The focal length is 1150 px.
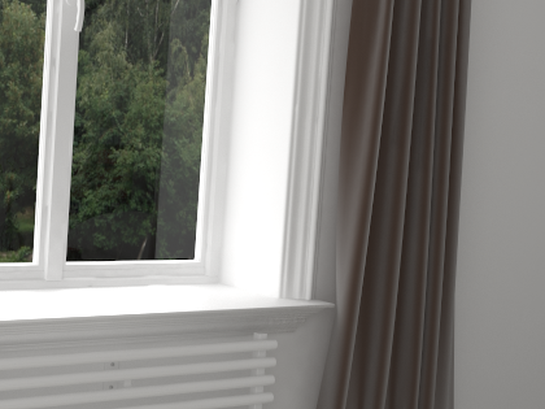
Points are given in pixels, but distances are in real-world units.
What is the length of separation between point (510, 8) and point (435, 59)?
1.81ft

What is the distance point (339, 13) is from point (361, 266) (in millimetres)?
708

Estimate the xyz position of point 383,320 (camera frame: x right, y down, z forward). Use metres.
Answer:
(0.31, 0.32, 3.22)

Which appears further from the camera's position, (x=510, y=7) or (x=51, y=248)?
(x=510, y=7)

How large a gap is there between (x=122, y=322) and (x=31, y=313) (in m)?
0.24

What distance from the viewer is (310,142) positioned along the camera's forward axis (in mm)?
3213

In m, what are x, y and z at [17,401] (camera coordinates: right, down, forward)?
(-0.58, 0.45, 2.59)

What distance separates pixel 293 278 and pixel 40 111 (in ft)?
2.76

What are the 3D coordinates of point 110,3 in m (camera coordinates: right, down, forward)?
(-0.45, -0.56, 3.17)

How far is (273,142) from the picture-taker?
3.26m

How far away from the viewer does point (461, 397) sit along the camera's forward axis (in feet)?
12.1

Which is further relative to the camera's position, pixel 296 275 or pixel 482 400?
pixel 482 400

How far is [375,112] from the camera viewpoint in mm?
3134

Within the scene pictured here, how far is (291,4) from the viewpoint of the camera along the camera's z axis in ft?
10.5

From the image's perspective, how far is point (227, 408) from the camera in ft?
10.2

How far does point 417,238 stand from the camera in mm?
3271

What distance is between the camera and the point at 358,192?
10.3 ft

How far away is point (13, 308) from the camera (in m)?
2.74

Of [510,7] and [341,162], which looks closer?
[341,162]

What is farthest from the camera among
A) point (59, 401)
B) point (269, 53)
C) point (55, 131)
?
point (269, 53)

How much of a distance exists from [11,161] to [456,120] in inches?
50.4

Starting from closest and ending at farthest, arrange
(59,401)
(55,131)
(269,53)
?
(59,401), (55,131), (269,53)

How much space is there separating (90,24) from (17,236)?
62cm
